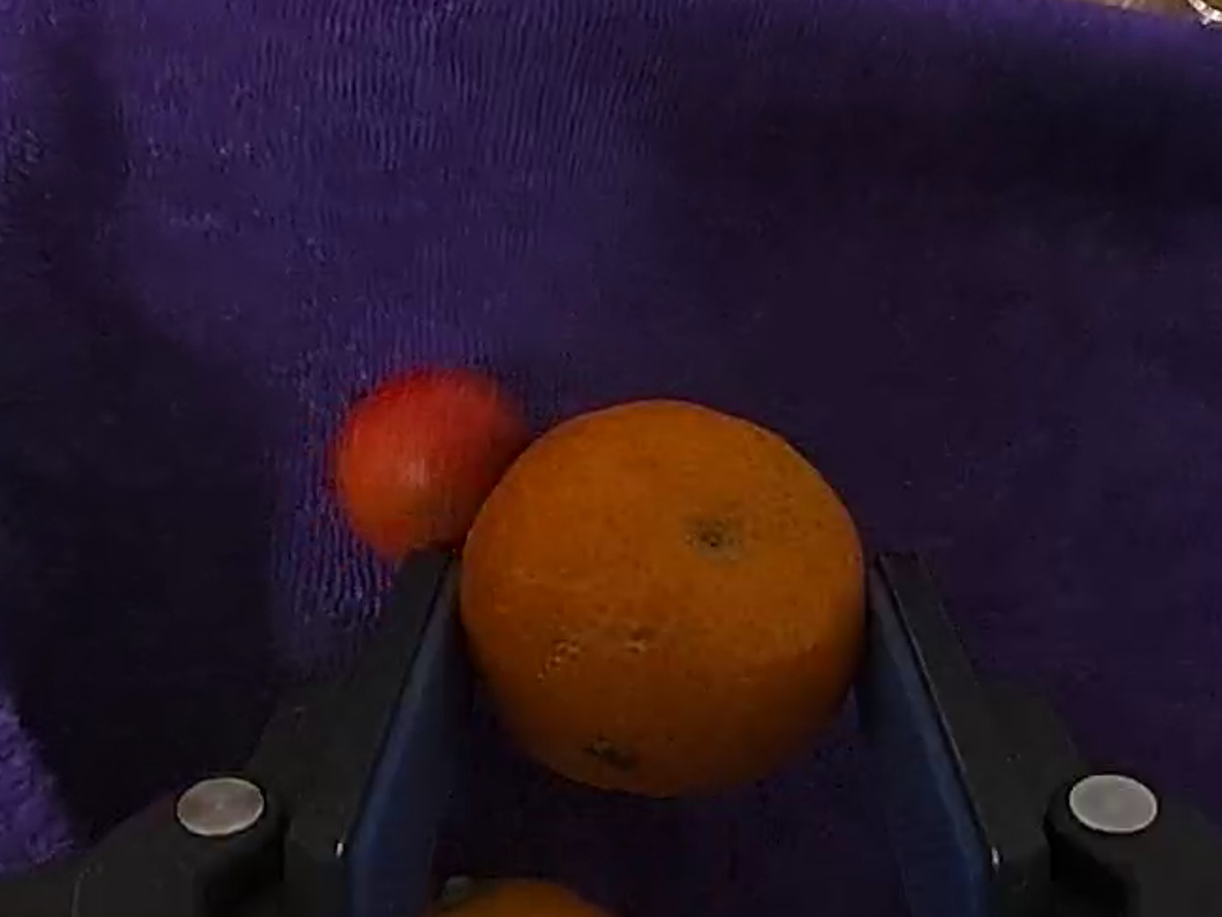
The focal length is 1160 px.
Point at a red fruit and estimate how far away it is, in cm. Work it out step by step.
Pixel: (423, 457)
Opposite edges: (360, 542), (474, 373)
Apparent size = sqrt((474 - 360)**2 + (542 - 373)**2) = 204 px
True size ~ 2.3 cm
Depth = focal length * true size / apparent size = 1160 * 2.3 / 204 = 13.1 cm
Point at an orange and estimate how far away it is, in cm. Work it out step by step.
Pixel: (664, 599)
Opposite edges: (459, 599), (866, 599)
Apparent size = 866 - 459 = 407 px
True size ~ 3.9 cm
Depth = focal length * true size / apparent size = 1160 * 3.9 / 407 = 11.1 cm
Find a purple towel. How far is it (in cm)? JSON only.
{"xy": [872, 208], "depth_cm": 16.8}
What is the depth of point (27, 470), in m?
0.102
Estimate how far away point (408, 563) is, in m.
0.112
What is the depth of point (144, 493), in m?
0.122
